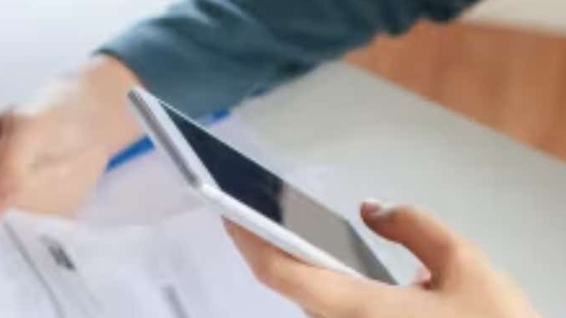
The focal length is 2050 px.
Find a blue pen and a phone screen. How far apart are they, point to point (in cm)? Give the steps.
Blue pen: at (149, 146), depth ≈ 93.4 cm
Phone screen: at (280, 198), depth ≈ 75.0 cm
Offset across the image ≈ 7.8 cm
Depth offset = 93.4 - 75.0 = 18.4 cm
Straight-line distance = sqrt(offset across the image^2 + depth offset^2) = sqrt(7.8^2 + 18.4^2) = 20.0 cm
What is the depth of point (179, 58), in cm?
94.1
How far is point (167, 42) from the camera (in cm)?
94.2
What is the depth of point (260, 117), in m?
0.963
